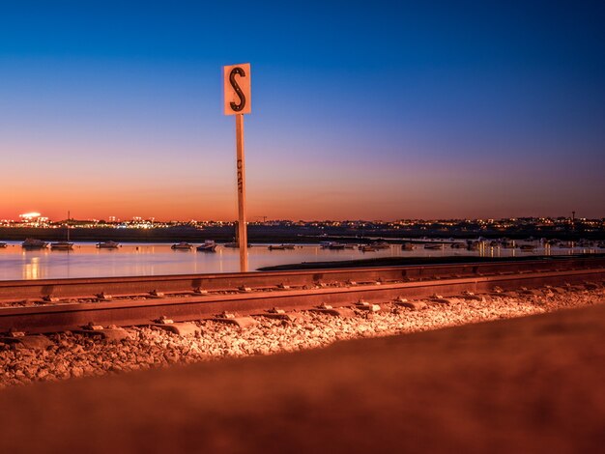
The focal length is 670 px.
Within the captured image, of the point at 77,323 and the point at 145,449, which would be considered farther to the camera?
the point at 77,323

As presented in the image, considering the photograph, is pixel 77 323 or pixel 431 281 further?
pixel 431 281

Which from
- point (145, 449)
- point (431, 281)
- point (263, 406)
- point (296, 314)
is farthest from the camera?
point (431, 281)

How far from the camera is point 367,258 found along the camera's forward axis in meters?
59.8

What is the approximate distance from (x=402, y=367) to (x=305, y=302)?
5.06 metres

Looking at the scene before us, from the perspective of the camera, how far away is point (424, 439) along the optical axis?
595 centimetres

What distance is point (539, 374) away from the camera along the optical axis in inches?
338

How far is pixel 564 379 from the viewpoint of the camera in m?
8.34

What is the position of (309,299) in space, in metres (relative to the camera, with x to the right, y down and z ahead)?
(0.15, 1.49, 13.74)

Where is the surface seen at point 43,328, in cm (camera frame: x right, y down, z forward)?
(-372, 147, 971)

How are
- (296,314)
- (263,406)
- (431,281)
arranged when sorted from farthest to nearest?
(431,281)
(296,314)
(263,406)

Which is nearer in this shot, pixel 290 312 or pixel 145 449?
pixel 145 449

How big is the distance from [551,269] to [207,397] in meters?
23.6

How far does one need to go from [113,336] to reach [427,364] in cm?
440

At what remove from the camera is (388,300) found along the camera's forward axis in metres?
15.3

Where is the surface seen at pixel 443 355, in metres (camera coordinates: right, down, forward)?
(2.00, 1.83, 9.58)

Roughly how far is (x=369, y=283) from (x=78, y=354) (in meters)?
12.2

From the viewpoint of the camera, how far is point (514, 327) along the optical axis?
12469mm

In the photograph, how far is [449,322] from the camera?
43.3ft

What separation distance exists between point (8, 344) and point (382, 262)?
37206 mm

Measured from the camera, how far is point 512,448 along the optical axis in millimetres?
5812

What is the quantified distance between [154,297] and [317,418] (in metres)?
8.77

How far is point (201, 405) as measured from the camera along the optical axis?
6828 mm
